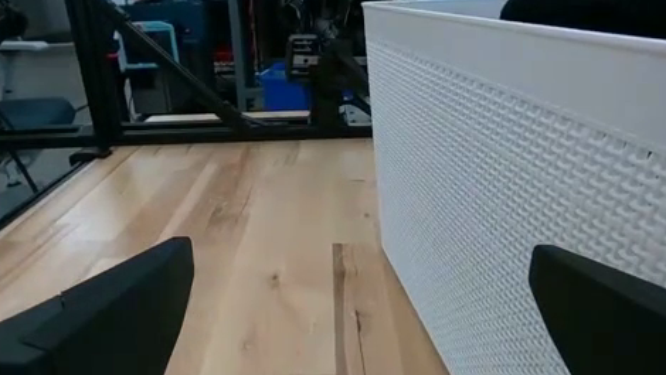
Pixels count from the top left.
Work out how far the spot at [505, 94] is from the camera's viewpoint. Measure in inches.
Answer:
6.8 in
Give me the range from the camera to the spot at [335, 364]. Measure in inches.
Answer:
12.3 in
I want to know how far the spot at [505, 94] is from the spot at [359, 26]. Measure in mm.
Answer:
432 mm
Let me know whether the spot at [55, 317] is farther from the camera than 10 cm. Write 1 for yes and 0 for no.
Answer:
0
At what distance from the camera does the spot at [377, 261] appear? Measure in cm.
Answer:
42.4 cm
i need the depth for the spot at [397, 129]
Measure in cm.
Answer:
30.9 cm
